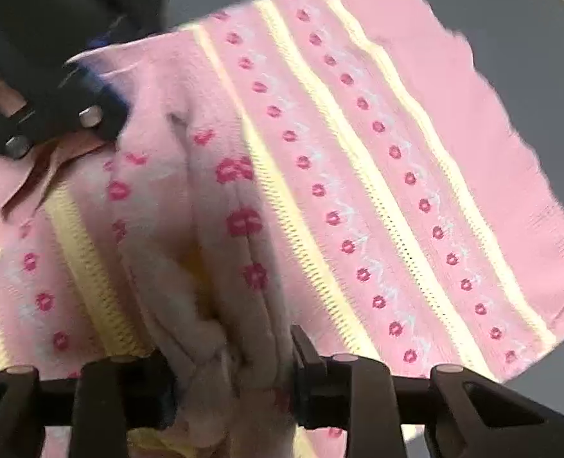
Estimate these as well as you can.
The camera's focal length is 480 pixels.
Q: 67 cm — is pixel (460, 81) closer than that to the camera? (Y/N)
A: Y
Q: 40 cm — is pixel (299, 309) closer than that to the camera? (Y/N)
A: Y
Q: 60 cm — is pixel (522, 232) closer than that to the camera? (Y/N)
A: Y
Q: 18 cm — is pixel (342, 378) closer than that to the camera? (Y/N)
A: Y
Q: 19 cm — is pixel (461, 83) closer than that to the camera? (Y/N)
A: N
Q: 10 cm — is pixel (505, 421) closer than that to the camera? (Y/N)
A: Y
